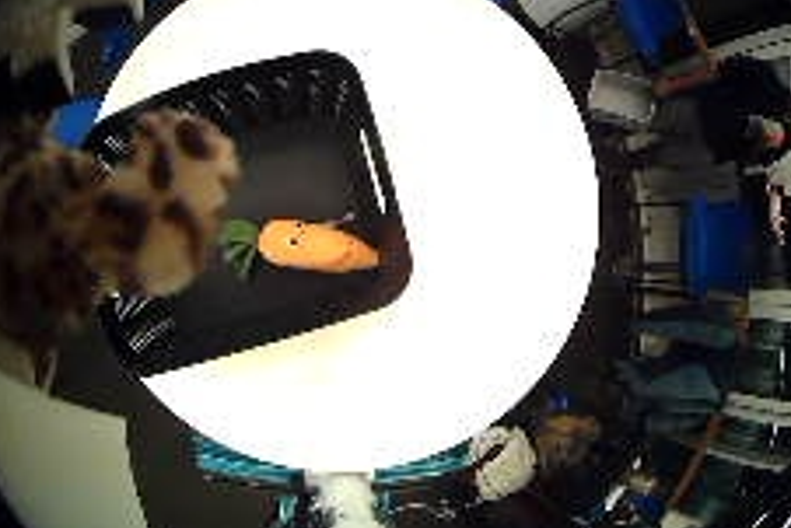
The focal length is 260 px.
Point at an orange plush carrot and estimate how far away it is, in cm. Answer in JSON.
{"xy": [292, 243], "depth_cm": 30.4}
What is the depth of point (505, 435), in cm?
100.5
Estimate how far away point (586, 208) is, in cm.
54.5
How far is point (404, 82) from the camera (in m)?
0.42
